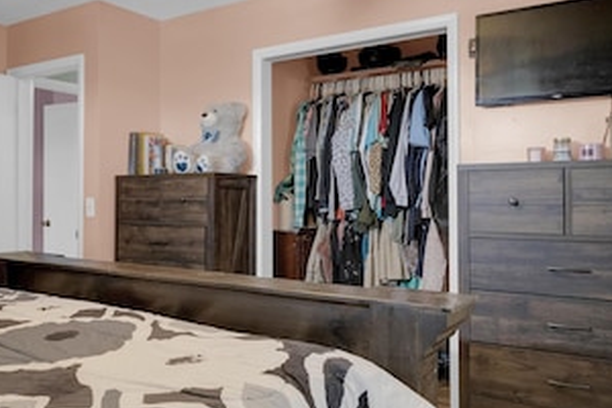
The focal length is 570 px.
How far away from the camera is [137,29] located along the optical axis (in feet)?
12.3

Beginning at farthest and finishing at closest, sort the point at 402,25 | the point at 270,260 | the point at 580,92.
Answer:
1. the point at 270,260
2. the point at 402,25
3. the point at 580,92

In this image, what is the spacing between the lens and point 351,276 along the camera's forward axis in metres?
3.65

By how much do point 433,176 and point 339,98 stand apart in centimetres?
93

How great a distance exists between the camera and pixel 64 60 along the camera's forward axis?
3.64m

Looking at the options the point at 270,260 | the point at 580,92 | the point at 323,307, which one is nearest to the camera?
the point at 323,307

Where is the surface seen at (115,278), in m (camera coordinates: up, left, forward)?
(-0.25, 0.63, 1.88)

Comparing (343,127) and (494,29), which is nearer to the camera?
(494,29)

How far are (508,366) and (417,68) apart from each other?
203 cm

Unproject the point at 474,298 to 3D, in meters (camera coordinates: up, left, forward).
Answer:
(-0.24, -0.42, 1.40)

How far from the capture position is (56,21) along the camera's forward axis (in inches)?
146

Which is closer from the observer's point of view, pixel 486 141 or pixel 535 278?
pixel 535 278

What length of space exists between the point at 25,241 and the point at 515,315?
3.32m

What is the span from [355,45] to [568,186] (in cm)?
146

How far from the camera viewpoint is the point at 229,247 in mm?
3266

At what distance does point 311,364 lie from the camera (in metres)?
1.14

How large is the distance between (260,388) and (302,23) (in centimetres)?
263

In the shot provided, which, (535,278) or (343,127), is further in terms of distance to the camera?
(343,127)

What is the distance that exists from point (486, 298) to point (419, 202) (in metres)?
1.13

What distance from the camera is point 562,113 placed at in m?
2.51

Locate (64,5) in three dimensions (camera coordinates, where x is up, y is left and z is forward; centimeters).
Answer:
(125, 152, 359)

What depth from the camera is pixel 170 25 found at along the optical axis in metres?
3.84

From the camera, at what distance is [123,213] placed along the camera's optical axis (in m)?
3.53
